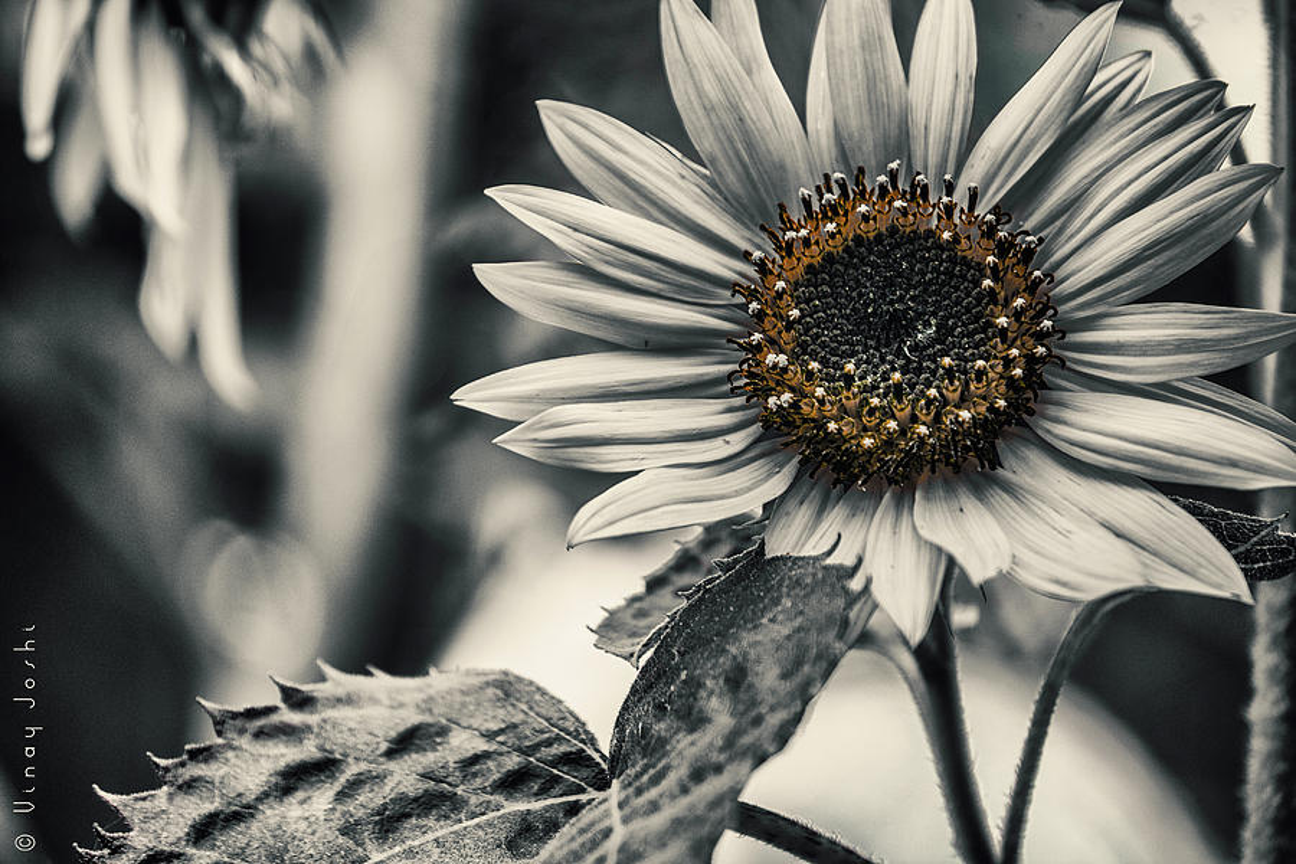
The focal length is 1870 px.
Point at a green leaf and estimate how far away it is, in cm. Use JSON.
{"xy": [668, 588], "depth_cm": 25.7}
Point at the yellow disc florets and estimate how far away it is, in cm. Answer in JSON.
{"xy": [894, 327], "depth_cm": 24.3}
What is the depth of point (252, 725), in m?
0.24
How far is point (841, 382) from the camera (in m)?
0.24
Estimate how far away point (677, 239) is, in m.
0.24
